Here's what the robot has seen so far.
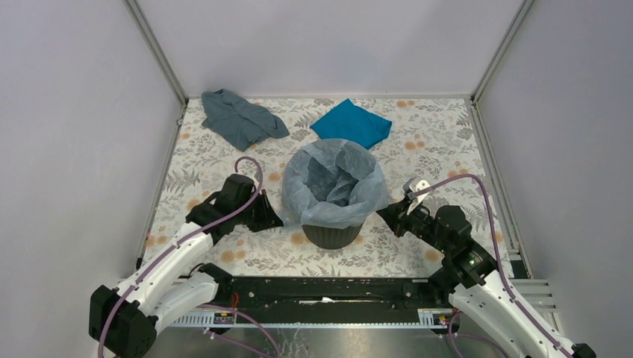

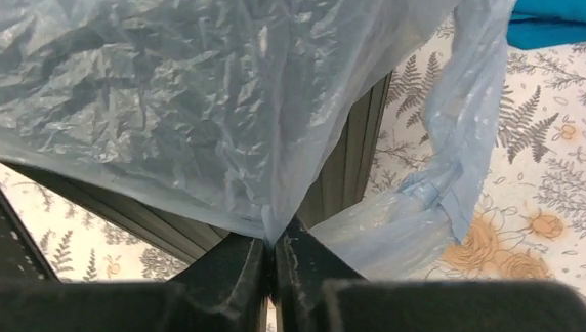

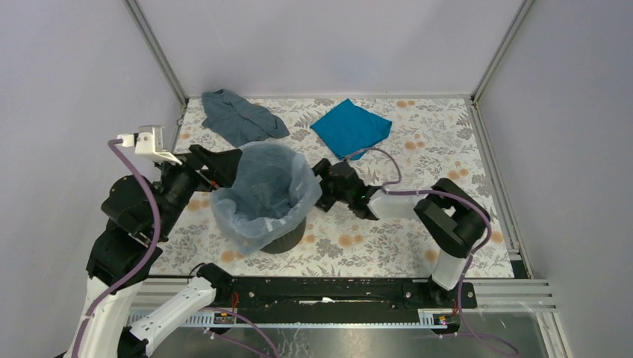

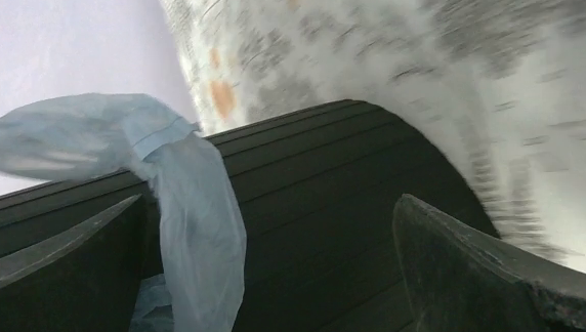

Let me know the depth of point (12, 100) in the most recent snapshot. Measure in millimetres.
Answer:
519mm
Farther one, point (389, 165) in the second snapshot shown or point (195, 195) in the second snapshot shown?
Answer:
Point (389, 165) in the second snapshot shown
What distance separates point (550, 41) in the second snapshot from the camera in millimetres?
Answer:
382mm
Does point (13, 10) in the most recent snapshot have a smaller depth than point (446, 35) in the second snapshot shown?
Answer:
Nope
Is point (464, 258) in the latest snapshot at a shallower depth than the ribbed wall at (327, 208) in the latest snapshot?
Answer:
Yep
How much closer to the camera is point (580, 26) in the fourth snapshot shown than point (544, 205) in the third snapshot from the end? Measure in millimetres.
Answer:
196mm
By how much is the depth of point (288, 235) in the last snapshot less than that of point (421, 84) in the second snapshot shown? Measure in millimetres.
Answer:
232mm
